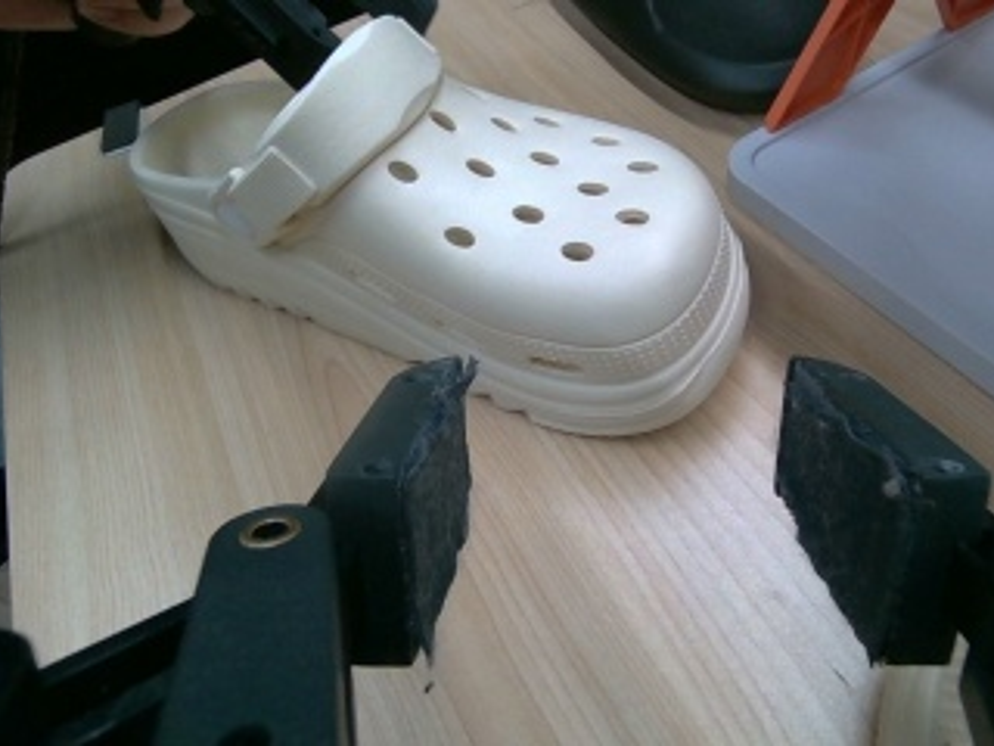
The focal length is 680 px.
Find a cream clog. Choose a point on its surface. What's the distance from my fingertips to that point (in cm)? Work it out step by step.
Where the fingertips would meet: at (623, 411), depth ≈ 11.2 cm
Cream clog: at (448, 219), depth ≈ 19.7 cm
Ahead = object depth - fingertip depth = 19.7 - 11.2 = 8.5 cm
Right of the fingertips ≈ -4.4 cm
Down from the fingertips ≈ -5.1 cm
Total distance = √(ahead² + right² + down²) = √(8.5² + (-4.4)² + (-5.1)²) = 10.8 cm
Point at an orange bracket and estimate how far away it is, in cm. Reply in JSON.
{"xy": [834, 57], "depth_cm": 27.5}
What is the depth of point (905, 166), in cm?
26.6
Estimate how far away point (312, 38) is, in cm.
20.2
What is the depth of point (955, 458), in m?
0.072
